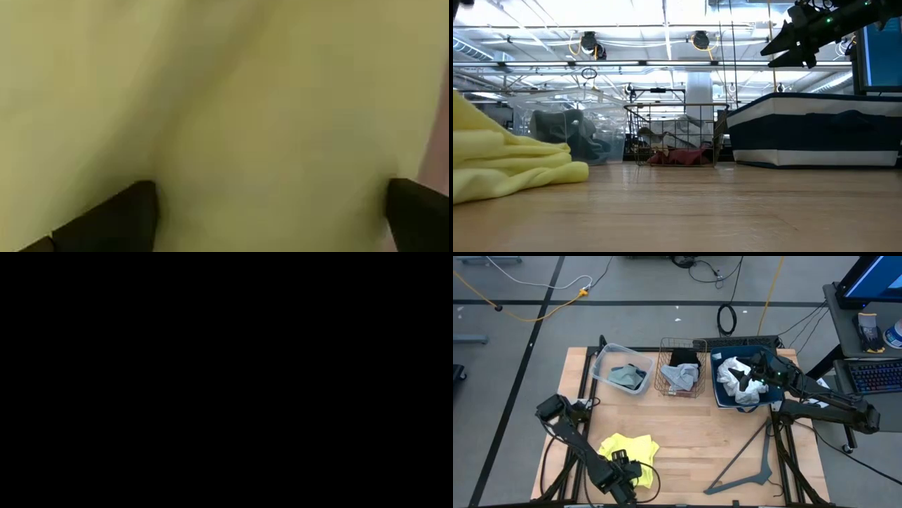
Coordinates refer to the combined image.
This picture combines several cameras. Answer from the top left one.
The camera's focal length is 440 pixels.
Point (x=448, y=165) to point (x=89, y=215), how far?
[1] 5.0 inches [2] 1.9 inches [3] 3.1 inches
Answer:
1
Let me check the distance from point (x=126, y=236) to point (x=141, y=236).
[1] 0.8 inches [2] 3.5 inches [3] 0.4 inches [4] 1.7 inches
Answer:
3
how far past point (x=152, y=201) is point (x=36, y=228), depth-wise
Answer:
0.8 inches.
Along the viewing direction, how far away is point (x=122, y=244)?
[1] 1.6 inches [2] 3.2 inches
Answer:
2
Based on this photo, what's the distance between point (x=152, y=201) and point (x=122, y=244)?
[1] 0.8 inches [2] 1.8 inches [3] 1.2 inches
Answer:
1
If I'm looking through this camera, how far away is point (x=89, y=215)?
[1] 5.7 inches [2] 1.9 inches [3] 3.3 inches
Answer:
3
